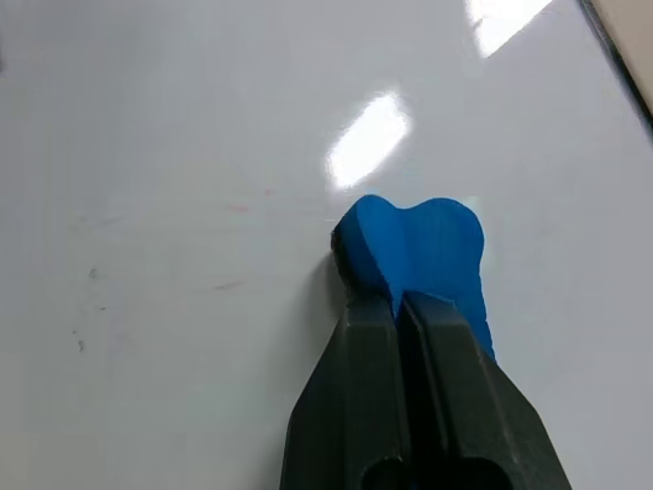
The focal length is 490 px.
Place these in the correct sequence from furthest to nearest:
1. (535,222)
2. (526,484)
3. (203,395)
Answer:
(535,222) → (203,395) → (526,484)

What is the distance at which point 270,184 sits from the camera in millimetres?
120

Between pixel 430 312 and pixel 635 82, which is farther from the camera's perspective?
pixel 635 82

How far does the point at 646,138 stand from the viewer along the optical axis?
0.485 ft

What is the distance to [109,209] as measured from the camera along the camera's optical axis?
113 mm

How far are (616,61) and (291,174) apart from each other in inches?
4.63

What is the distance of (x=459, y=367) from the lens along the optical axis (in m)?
0.067

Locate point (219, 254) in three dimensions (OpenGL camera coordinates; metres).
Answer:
(-0.024, -0.002, -0.112)

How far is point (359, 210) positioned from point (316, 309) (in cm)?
2.5

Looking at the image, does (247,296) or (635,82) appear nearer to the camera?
(247,296)

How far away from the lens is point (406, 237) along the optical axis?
0.107 m

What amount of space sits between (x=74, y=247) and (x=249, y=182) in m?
0.042

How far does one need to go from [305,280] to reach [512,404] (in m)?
0.059

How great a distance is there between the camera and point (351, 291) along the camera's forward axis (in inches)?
3.89

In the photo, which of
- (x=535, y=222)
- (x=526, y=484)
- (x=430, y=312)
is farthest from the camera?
(x=535, y=222)

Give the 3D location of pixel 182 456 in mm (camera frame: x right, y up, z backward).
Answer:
(-28, -41, -94)

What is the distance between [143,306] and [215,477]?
3.8 centimetres

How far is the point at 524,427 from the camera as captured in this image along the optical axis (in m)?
0.062

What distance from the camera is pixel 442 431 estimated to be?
0.060 metres

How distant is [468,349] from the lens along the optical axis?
7.0 centimetres

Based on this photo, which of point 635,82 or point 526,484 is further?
point 635,82

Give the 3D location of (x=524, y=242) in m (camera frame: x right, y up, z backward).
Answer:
(0.053, 0.001, -0.128)
